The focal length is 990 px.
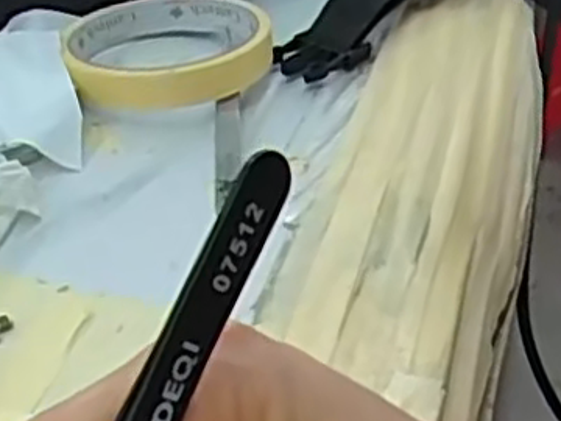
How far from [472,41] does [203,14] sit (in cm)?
12.1

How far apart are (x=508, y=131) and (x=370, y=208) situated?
89 millimetres

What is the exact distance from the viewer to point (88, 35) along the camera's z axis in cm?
42.8

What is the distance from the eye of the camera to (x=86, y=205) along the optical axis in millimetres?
340

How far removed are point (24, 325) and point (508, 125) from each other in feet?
0.684

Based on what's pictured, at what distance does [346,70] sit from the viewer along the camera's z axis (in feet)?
1.382

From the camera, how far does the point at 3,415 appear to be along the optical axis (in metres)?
0.254

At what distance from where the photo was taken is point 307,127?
0.391 meters

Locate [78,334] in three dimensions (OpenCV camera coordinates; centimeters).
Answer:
(-5.8, 3.6, 28.2)

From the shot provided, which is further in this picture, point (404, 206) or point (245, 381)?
point (404, 206)

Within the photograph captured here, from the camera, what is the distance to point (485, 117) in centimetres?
38.9

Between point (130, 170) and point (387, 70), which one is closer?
point (130, 170)

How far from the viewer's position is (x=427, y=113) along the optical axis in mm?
384

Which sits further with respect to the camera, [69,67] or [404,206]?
[69,67]

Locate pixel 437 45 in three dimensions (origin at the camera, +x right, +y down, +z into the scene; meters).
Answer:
(0.068, -0.072, 0.435)

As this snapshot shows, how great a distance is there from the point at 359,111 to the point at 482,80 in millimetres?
58

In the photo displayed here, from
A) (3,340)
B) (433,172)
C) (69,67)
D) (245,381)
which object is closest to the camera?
(245,381)

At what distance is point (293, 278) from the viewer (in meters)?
0.304

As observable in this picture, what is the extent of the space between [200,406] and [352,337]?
0.145 metres

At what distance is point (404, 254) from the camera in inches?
12.36

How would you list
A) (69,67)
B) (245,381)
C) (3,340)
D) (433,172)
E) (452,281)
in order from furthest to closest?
(69,67) → (433,172) → (452,281) → (3,340) → (245,381)

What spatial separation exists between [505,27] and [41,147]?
22.9 centimetres

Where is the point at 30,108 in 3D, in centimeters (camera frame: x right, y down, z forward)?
(-9.6, -3.9, 37.5)
